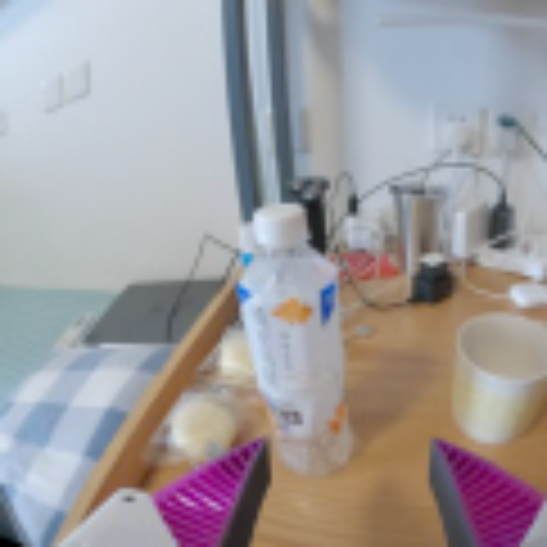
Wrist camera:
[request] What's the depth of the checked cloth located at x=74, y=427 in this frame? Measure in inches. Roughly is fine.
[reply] 16 inches.
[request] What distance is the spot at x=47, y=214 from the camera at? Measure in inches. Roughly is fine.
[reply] 37 inches.
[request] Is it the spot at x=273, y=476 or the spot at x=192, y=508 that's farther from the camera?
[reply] The spot at x=273, y=476.
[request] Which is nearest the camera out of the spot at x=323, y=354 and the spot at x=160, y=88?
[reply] The spot at x=323, y=354.
